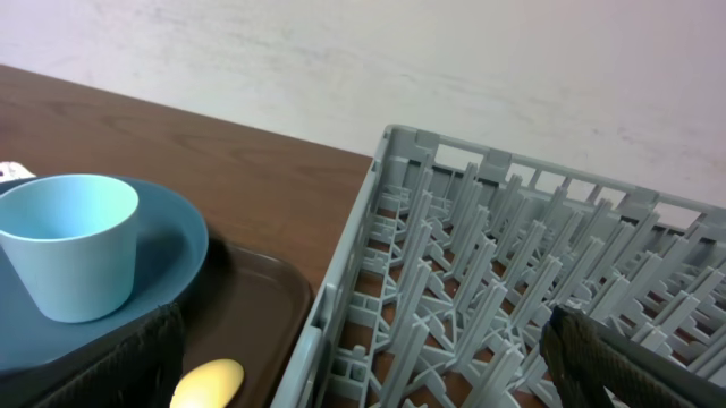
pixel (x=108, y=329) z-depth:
25.4 centimeters
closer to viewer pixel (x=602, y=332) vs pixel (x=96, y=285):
pixel (x=602, y=332)
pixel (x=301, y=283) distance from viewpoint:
32.1 centimeters
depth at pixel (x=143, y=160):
46.7 centimeters
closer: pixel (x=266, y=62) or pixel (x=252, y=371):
pixel (x=252, y=371)
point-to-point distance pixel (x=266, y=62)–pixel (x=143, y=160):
23.4 centimeters
